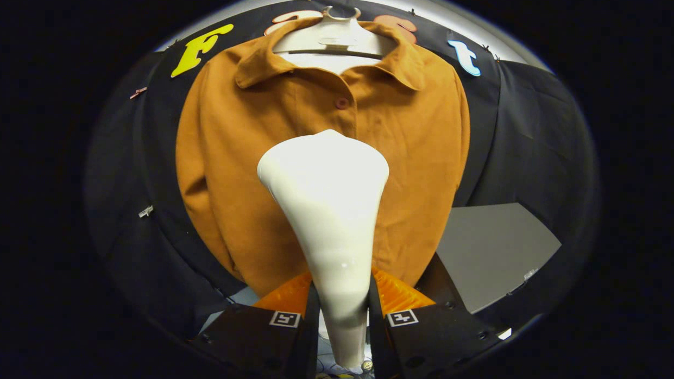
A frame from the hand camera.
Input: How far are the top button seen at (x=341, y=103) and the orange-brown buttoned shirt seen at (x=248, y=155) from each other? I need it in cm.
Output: My estimate is 12.0 cm.
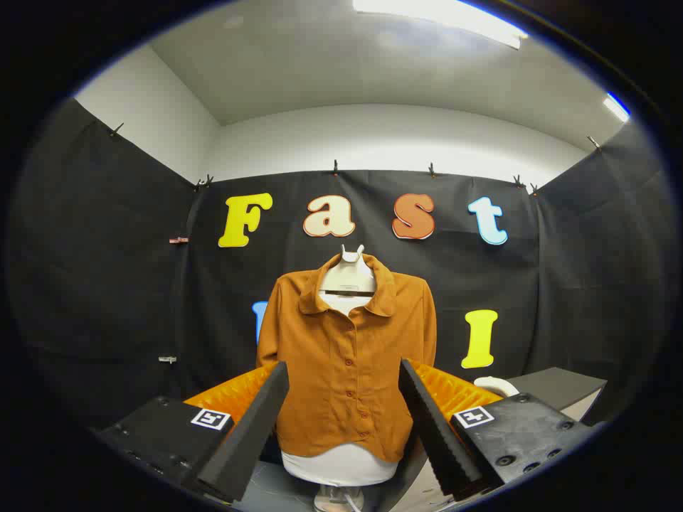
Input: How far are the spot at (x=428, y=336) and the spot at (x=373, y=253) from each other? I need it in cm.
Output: My estimate is 57.2 cm.
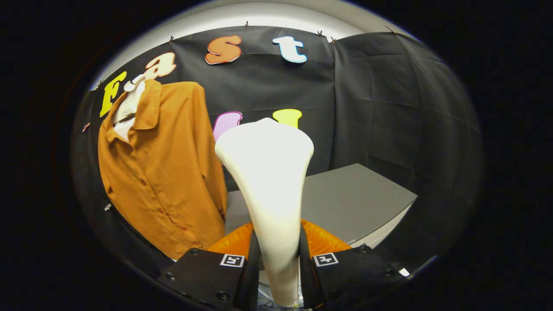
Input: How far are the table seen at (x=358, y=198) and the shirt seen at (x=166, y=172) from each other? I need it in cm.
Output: My estimate is 49.4 cm.
